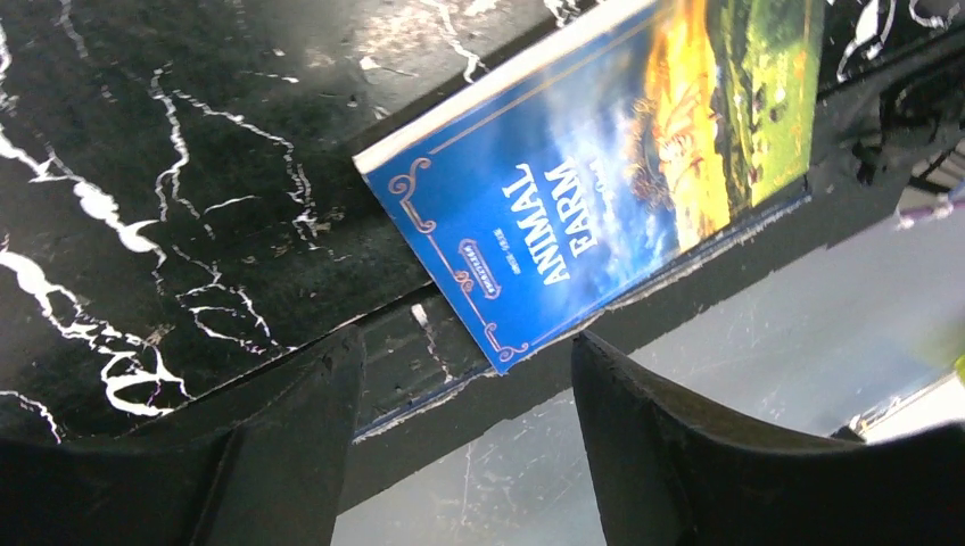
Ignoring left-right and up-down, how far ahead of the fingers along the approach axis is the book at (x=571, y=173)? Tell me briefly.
Still 8.7 cm.
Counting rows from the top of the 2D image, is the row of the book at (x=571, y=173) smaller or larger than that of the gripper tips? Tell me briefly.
The row number is smaller for the book at (x=571, y=173).
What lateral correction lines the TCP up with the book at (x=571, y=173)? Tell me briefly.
4.4 cm right or so.
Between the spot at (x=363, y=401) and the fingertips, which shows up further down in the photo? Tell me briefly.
In the photo, the spot at (x=363, y=401) appears further down.
